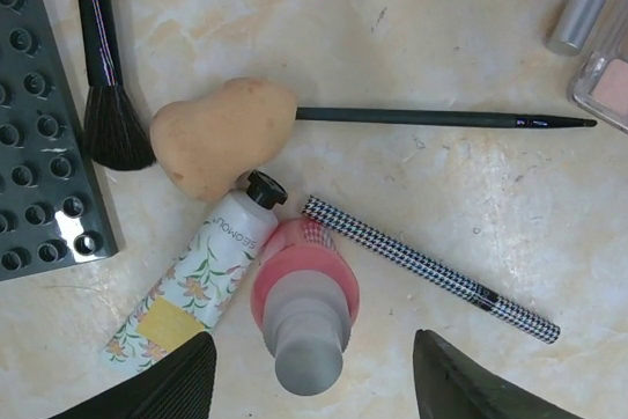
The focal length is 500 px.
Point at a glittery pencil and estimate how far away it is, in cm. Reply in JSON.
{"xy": [320, 211], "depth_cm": 21.2}
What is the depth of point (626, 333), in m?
0.236
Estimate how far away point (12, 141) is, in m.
0.198
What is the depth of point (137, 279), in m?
0.223
